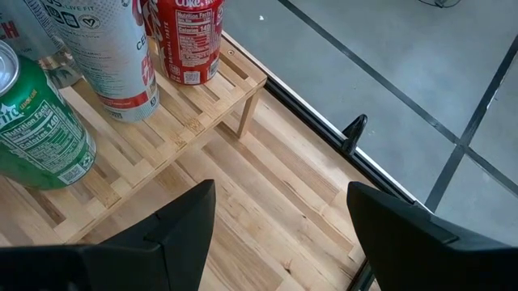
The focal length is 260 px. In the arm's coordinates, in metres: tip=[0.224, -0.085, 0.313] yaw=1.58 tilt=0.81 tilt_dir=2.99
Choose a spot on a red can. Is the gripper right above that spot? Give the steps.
Red can: at (188, 19)
Where the gripper would land: (233, 246)
Error right in the image ≈ -0.066 m
Error up in the image ≈ 0.159 m
Image right, in the arm's axes = (cos(yaw), sin(yaw)) = (cos(1.58), sin(1.58)) = (-0.009, 1.000)
Image up, in the arm's axes = (-sin(yaw), cos(yaw)) = (-1.000, -0.009)
Move = error right × image right + error up × image up = -0.066 × (-0.009, 1.000) + 0.159 × (-1.000, -0.009) = (-0.158, -0.067) m
Goal = tip + move = (0.224, -0.085) + (-0.158, -0.067) = (0.066, -0.152) m
Distance to move = √((-0.158)² + (-0.067)²) = 0.172 m
Lined up (within 0.02 m)? 0.172 ≥ 0.02, so no
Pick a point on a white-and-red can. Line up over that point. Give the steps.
White-and-red can: at (99, 24)
Where the gripper would land: (233, 246)
Error right in the image ≈ -0.112 m
Error up in the image ≈ 0.109 m
Image right, in the arm's axes = (cos(yaw), sin(yaw)) = (cos(1.58), sin(1.58)) = (-0.009, 1.000)
Image up, in the arm's axes = (-sin(yaw), cos(yaw)) = (-1.000, -0.009)
Move = error right × image right + error up × image up = -0.112 × (-0.009, 1.000) + 0.109 × (-1.000, -0.009) = (-0.108, -0.113) m
Goal = tip + move = (0.224, -0.085) + (-0.108, -0.113) = (0.116, -0.198) m
Distance to move = √((-0.108)² + (-0.113)²) = 0.156 m
Lined up to begin with (within 0.02 m)? 0.156 ≥ 0.02, so no
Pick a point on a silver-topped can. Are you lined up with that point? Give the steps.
Silver-topped can: at (29, 33)
Where the gripper would land: (233, 246)
Error right in the image ≈ -0.188 m
Error up in the image ≈ 0.138 m
Image right, in the arm's axes = (cos(yaw), sin(yaw)) = (cos(1.58), sin(1.58)) = (-0.009, 1.000)
Image up, in the arm's axes = (-sin(yaw), cos(yaw)) = (-1.000, -0.009)
Move = error right × image right + error up × image up = -0.188 × (-0.009, 1.000) + 0.138 × (-1.000, -0.009) = (-0.136, -0.189) m
Goal = tip + move = (0.224, -0.085) + (-0.136, -0.189) = (0.088, -0.274) m
Distance to move = √((-0.136)² + (-0.189)²) = 0.233 m
Lined up (within 0.02 m)? 0.233 ≥ 0.02, so no
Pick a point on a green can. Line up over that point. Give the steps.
Green can: at (47, 145)
Where the gripper would land: (233, 246)
Error right in the image ≈ -0.149 m
Error up in the image ≈ 0.045 m
Image right, in the arm's axes = (cos(yaw), sin(yaw)) = (cos(1.58), sin(1.58)) = (-0.009, 1.000)
Image up, in the arm's axes = (-sin(yaw), cos(yaw)) = (-1.000, -0.009)
Move = error right × image right + error up × image up = -0.149 × (-0.009, 1.000) + 0.045 × (-1.000, -0.009) = (-0.044, -0.149) m
Goal = tip + move = (0.224, -0.085) + (-0.044, -0.149) = (0.180, -0.234) m
Distance to move = √((-0.044)² + (-0.149)²) = 0.155 m
Lined up to begin with (within 0.02 m)? 0.155 ≥ 0.02, so no
